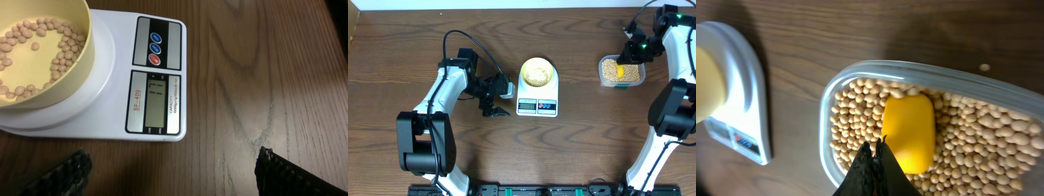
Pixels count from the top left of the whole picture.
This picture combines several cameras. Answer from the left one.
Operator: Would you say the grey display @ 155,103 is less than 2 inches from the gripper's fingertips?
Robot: No.
